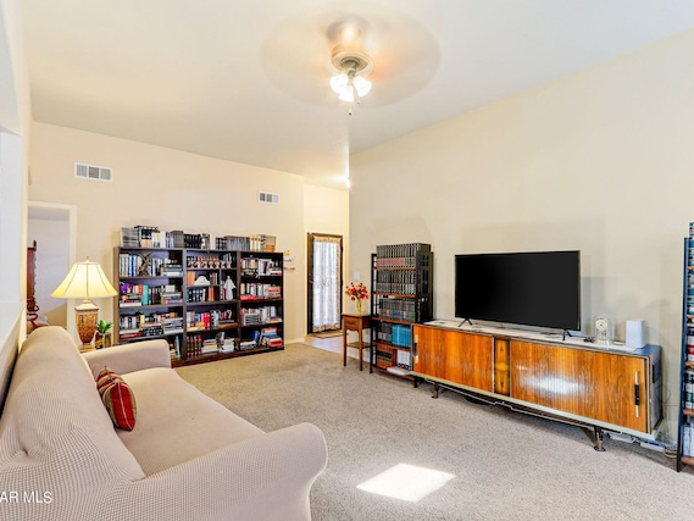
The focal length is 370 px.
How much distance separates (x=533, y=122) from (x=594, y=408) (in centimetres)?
253

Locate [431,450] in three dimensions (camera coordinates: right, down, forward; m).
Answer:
(0.61, 1.37, 2.67)

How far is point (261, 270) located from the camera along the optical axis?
5976 mm

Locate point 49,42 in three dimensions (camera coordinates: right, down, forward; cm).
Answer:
(-227, -167, 291)

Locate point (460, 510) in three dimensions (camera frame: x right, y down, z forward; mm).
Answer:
(619, 1359, 2007)

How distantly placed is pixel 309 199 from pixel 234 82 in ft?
13.1

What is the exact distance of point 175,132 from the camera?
4744 mm

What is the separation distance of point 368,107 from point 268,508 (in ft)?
12.1

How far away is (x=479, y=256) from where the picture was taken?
3.65m

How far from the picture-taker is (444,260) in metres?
4.30

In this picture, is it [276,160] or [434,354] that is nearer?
[434,354]

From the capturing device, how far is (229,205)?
5947mm

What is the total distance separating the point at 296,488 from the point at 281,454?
17 centimetres

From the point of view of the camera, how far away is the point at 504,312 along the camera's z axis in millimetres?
3458

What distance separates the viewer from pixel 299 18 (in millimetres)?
2612

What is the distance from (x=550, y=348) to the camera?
2.92 m

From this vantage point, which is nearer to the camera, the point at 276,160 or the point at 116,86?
the point at 116,86

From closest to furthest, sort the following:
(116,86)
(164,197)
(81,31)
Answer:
1. (81,31)
2. (116,86)
3. (164,197)

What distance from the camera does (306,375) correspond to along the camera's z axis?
4.60 m

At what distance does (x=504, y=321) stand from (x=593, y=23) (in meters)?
2.42

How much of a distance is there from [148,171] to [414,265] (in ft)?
12.7

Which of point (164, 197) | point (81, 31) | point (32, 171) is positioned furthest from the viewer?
point (164, 197)

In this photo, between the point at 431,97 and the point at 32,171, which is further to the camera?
the point at 32,171
